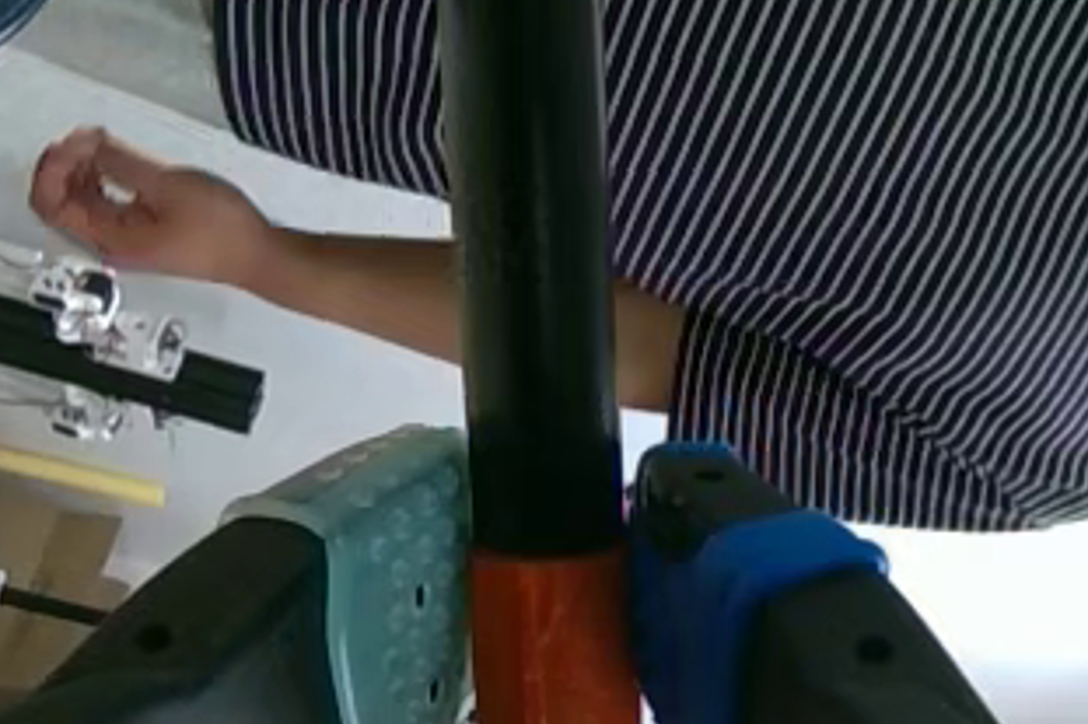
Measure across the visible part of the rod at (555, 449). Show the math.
Real size ≈ 1.2 cm
Endpoints: (471, 454), (617, 446)
Size in the image = √((617 - 471)² + (454 - 446)²) = 146 px
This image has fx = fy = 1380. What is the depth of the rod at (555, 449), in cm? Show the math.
Distance from the camera = focal length × real size / size in the image = 1380 × 1.2 / 146 = 11.3 cm
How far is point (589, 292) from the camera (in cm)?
11.0
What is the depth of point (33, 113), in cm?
148.7
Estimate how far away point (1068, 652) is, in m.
2.118
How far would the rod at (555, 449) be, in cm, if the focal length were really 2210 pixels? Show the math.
Distance from the camera = focal length × real size / size in the image = 2210 × 1.2 / 146 = 18.2 cm
